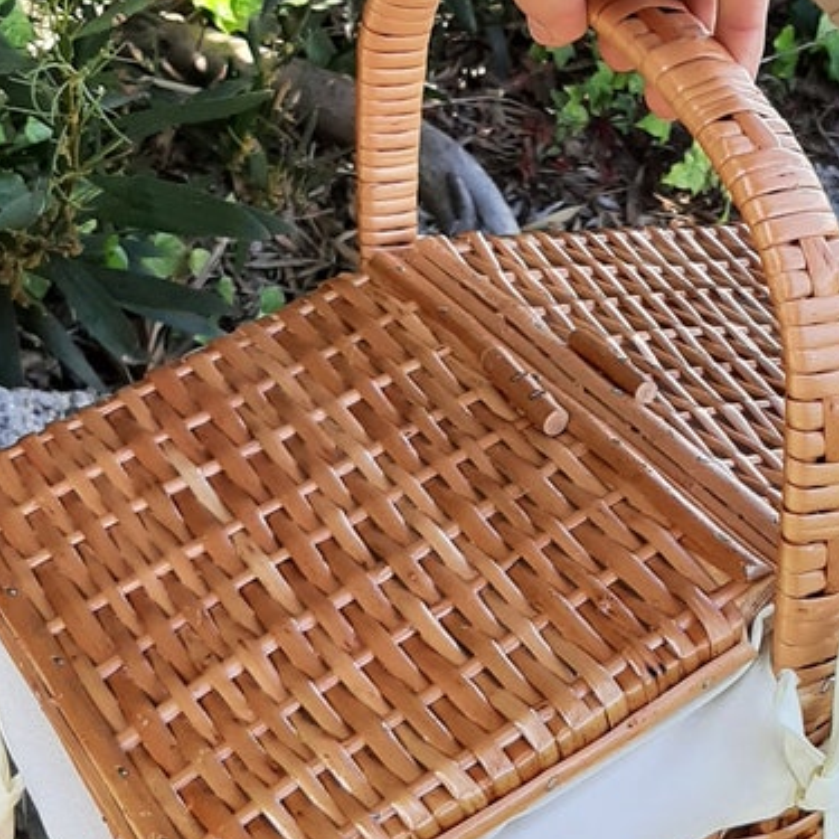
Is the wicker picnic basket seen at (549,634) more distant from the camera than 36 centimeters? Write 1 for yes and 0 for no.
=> 1
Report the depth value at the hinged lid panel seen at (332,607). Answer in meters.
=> 0.684
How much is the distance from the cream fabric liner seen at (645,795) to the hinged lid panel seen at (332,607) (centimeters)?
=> 10.8
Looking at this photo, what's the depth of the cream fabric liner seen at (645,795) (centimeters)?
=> 65.9
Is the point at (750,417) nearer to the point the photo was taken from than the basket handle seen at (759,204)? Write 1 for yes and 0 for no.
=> 0
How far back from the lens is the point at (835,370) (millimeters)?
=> 626
